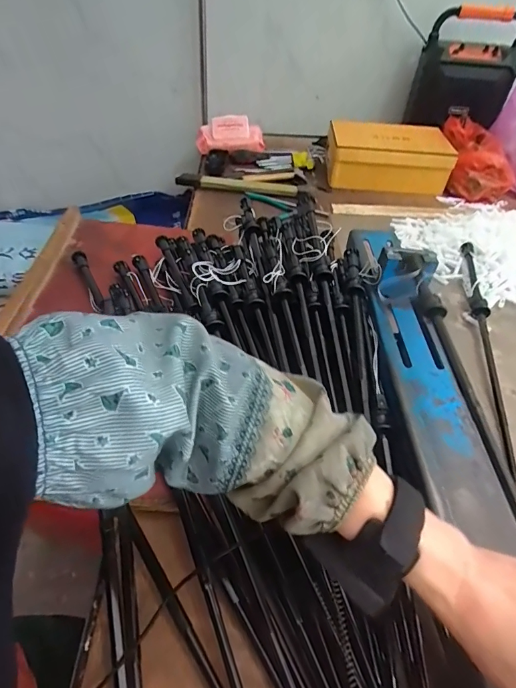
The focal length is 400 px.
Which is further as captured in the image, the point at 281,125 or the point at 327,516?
the point at 281,125

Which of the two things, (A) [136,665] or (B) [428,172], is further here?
(B) [428,172]

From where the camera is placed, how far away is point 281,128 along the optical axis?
48.23 inches

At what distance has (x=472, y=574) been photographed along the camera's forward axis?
238 millimetres

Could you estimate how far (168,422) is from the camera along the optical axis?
0.650 ft

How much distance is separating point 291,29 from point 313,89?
0.171m

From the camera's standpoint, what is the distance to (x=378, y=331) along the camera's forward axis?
535 millimetres

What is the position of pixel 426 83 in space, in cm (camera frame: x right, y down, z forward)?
(42.7, -66.3, 102.7)

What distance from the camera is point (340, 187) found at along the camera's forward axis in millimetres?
1013

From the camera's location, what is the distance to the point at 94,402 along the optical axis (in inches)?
7.34

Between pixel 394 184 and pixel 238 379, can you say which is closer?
pixel 238 379

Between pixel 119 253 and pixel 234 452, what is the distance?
0.627 meters

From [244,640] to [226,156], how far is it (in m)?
1.019

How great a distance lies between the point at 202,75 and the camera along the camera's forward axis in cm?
107.7

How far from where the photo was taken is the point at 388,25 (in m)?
1.082

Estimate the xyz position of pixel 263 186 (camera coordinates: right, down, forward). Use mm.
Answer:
(12, -375, 963)

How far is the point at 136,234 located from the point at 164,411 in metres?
0.630

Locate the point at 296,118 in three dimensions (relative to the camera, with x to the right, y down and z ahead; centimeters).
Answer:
(11.6, -68.1, 122.0)

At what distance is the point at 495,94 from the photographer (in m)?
1.001

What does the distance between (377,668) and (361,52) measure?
4.443 ft

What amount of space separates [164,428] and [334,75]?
4.250 feet

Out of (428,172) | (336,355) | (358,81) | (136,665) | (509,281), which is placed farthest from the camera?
(358,81)

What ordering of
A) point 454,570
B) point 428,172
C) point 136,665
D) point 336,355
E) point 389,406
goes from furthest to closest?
point 428,172, point 336,355, point 389,406, point 136,665, point 454,570
